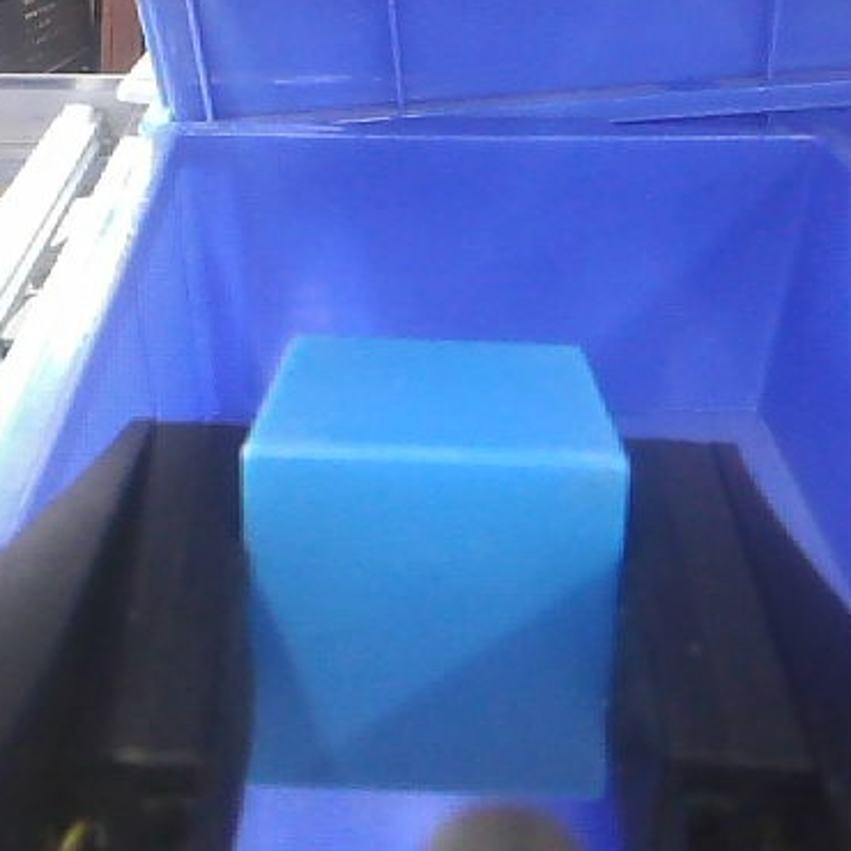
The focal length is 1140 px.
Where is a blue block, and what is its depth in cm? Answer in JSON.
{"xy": [433, 486], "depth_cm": 10.3}
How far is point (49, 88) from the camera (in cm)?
106.2
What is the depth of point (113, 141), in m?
1.050
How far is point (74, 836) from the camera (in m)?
0.077
